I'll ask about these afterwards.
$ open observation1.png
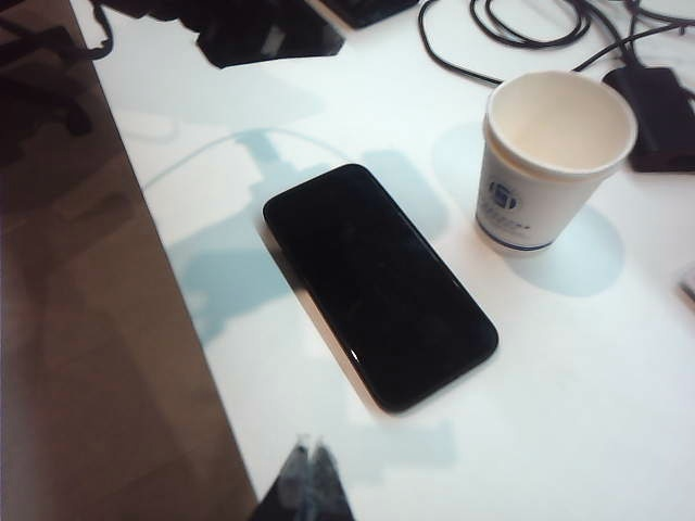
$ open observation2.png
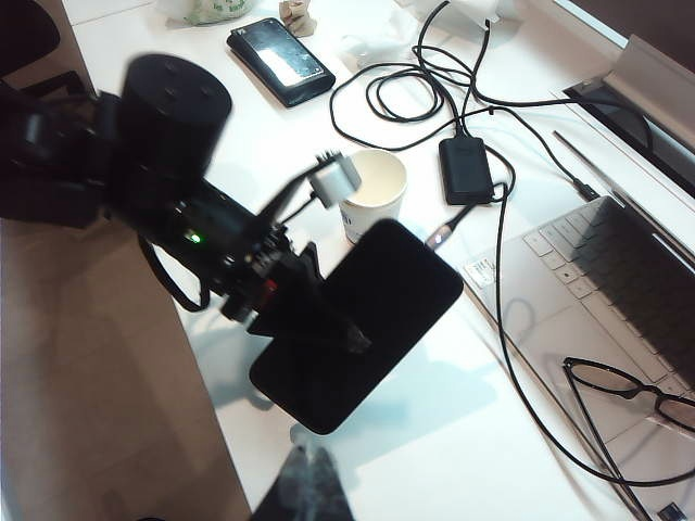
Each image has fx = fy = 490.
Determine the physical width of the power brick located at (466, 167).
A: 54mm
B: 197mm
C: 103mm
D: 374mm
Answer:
A: 54mm
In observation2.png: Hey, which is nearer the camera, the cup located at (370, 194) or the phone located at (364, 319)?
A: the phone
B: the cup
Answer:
A: the phone
